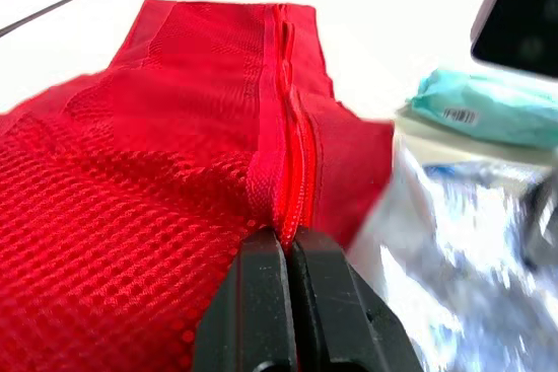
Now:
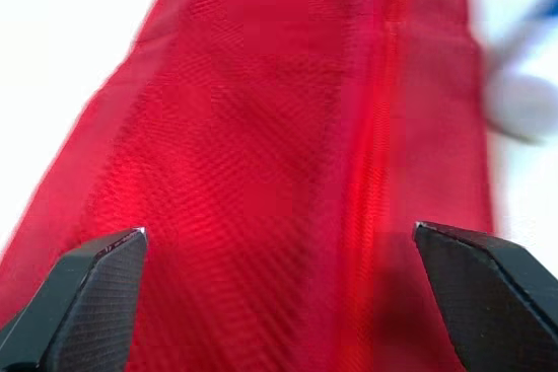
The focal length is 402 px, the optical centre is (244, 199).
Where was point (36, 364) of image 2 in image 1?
on the gripper
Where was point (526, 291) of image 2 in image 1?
on the gripper
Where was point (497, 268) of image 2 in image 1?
on the gripper
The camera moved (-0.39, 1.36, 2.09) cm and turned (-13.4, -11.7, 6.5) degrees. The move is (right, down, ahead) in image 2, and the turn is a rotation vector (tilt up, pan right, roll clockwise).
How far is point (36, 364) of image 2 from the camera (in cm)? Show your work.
Same point in image 1: it moves with the camera, so can't triangulate
Depth by eye ≈ 5.5 cm
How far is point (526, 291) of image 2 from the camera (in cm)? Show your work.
Same point in image 1: it moves with the camera, so can't triangulate
Depth by eye ≈ 6.4 cm
